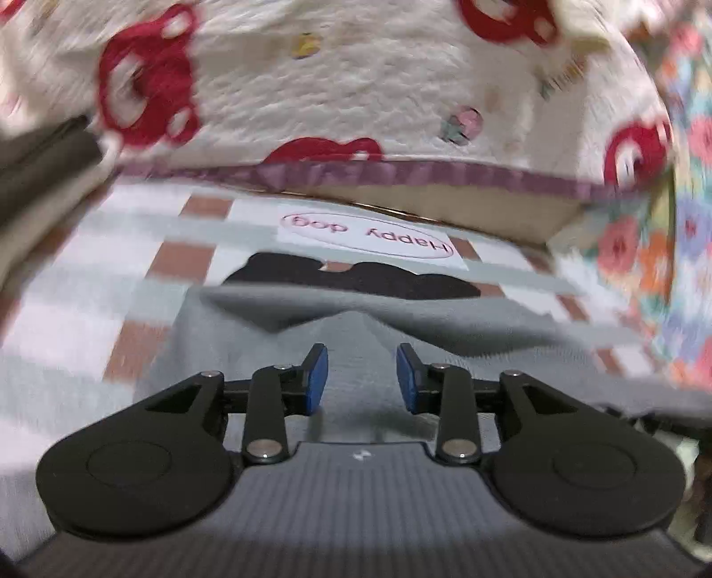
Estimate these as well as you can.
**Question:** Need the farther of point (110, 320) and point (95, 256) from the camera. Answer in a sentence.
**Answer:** I'd go with point (95, 256).

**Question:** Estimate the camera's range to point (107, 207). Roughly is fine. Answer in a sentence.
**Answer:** The camera is 13 inches from point (107, 207).

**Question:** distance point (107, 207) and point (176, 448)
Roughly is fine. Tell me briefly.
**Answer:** approx 16 inches

